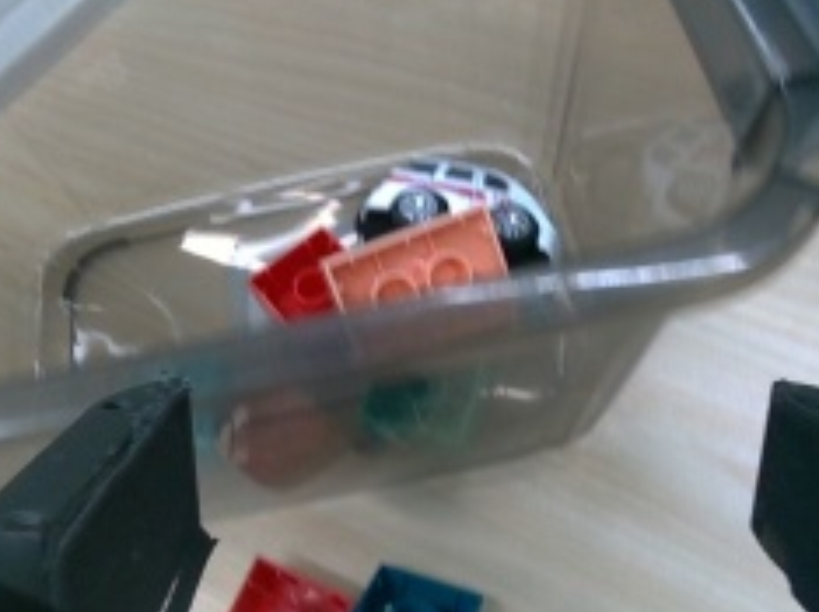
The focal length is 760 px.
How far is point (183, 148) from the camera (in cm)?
31.0
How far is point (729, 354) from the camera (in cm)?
24.9
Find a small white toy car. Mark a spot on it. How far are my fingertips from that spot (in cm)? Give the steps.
Where the fingertips would meet: at (468, 414), depth ≈ 11.2 cm
Small white toy car: at (432, 187), depth ≈ 23.4 cm
Forward = object depth - fingertip depth = 23.4 - 11.2 = 12.2 cm
Right of the fingertips ≈ -0.1 cm
Down from the fingertips ≈ -6.3 cm
Straight-line distance = √(forward² + right² + down²) = √(12.2² + (-0.1)² + (-6.3)²) = 13.7 cm
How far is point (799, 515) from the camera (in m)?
0.088
